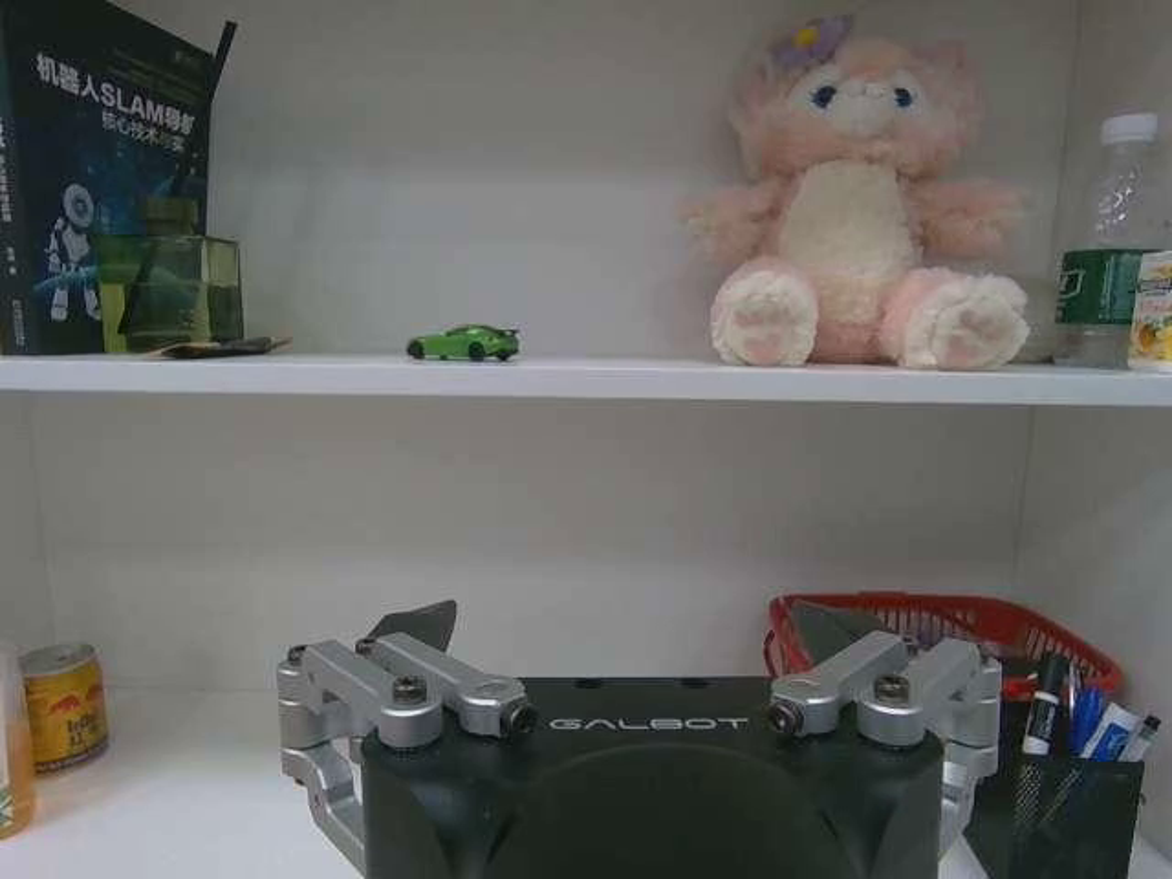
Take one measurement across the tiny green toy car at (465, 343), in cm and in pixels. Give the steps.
Physical span ≈ 8.1 cm
Edges: (407, 343), (519, 343)
Span in pixels = 519 − 407 = 112 px
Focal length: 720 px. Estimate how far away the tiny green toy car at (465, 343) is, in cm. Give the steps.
Depth = focal length × physical span / span in pixels = 720 × 8.1 / 112 = 52.1 cm
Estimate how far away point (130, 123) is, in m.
0.556
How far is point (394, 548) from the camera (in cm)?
70.3
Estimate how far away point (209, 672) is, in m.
0.727
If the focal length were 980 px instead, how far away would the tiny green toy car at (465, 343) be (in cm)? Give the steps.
Depth = focal length × physical span / span in pixels = 980 × 8.1 / 112 = 70.9 cm
